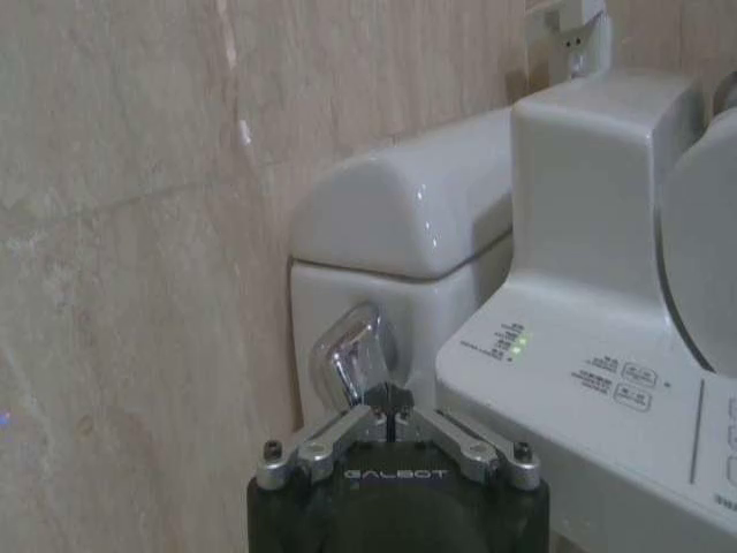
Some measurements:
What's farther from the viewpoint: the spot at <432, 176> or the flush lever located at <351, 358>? The spot at <432, 176>.
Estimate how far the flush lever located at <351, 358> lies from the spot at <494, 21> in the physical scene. 0.626m.
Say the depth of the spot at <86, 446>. 0.231m.
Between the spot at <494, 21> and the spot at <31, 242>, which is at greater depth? The spot at <494, 21>.
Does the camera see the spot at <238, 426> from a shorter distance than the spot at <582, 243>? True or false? False.
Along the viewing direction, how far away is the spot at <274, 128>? 0.331m.
